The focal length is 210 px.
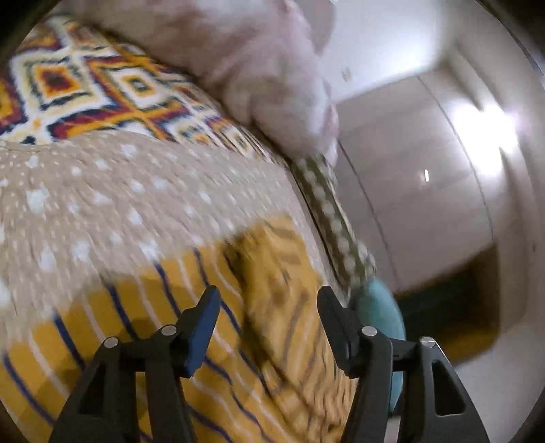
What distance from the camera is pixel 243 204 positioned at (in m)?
0.279

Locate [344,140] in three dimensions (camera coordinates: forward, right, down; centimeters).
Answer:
(197.1, 80.9, -100.7)

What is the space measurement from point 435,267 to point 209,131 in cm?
237.4

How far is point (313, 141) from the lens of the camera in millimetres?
550

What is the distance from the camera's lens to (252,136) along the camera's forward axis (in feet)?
1.566

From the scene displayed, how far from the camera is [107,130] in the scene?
121mm

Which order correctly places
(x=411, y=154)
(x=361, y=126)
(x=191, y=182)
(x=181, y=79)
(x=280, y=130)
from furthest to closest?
(x=361, y=126) → (x=411, y=154) → (x=280, y=130) → (x=181, y=79) → (x=191, y=182)

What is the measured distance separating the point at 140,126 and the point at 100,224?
122 mm

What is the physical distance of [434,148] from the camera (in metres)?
1.548

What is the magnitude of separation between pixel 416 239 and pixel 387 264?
41.8cm

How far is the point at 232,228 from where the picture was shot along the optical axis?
0.774 ft

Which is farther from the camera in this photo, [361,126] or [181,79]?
[361,126]

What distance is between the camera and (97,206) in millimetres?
103

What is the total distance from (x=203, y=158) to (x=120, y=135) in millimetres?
114

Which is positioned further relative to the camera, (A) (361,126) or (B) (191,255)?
(A) (361,126)

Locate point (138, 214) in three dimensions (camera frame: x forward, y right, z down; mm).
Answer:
(134, -97, -15)

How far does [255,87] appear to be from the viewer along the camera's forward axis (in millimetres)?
331

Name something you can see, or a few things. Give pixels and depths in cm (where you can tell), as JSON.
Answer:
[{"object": "teal pillow", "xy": [378, 307], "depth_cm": 47.3}, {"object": "folded sleeve", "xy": [273, 259]}]
